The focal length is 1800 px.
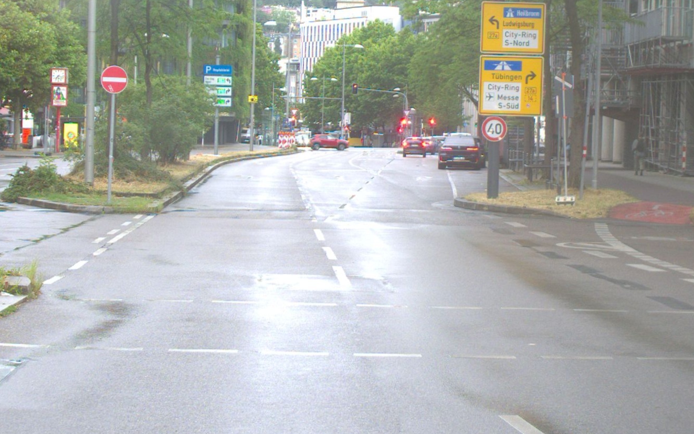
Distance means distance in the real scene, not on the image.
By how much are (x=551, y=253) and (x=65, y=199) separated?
1591 centimetres

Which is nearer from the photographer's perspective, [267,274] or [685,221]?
[267,274]

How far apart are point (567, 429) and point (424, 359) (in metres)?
3.50

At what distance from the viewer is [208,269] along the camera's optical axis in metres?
22.2

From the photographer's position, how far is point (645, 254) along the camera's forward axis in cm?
2763

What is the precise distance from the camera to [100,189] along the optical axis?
42.9m

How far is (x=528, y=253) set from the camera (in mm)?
27149

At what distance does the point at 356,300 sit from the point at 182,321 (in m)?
3.07

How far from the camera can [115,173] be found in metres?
48.9

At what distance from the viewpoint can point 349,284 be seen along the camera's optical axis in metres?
20.1

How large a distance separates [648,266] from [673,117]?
54.0 metres

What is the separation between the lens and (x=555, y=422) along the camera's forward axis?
10.4 metres

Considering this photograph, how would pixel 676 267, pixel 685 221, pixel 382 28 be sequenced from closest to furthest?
pixel 676 267
pixel 685 221
pixel 382 28

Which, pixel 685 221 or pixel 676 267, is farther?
pixel 685 221

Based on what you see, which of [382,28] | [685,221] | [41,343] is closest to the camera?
[41,343]

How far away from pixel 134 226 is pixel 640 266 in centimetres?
1088

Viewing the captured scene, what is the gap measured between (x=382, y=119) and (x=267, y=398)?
31.7m

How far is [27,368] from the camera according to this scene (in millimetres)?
12113

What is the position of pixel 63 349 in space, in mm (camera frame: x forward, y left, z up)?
(13299, 2103, -976)

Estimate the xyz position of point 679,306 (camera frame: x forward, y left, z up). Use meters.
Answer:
(18.38, -3.37, -0.90)

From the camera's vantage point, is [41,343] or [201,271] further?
[201,271]

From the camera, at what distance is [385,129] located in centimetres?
4303

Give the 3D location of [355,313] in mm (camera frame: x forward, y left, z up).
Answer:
(16806, -75, -896)
